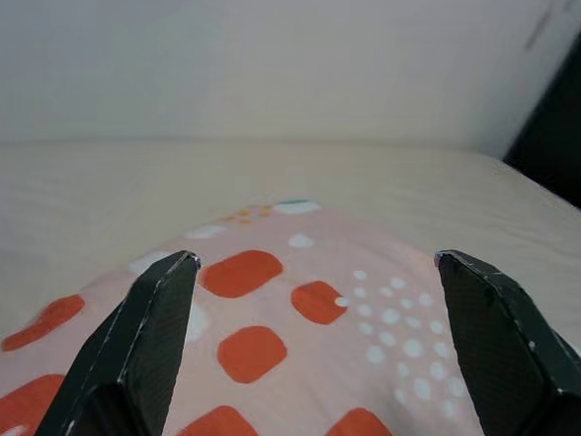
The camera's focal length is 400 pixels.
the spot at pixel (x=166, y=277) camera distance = 0.090m
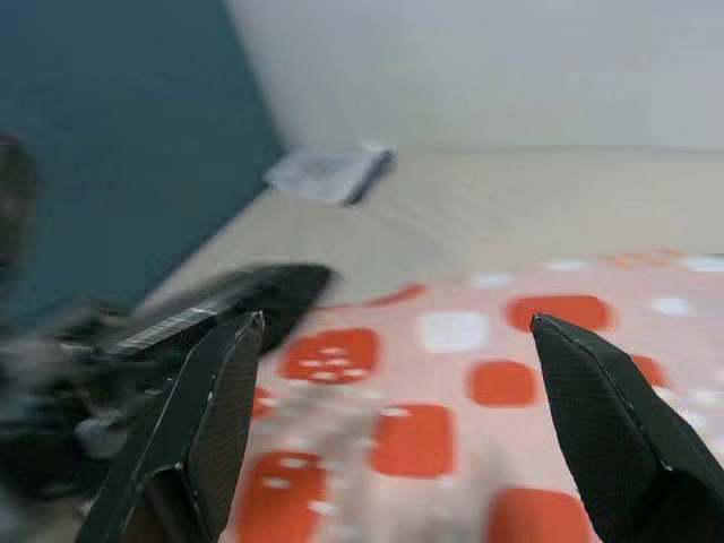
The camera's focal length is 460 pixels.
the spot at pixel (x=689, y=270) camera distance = 0.365m
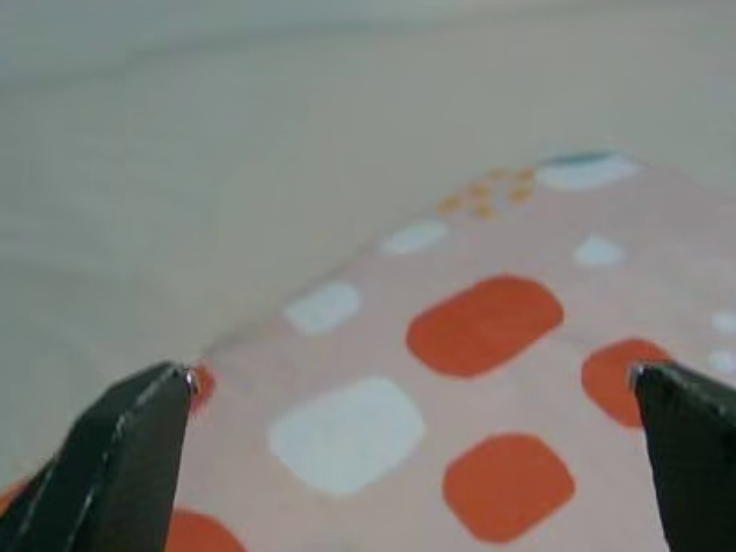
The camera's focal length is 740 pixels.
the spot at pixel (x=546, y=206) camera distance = 0.392m
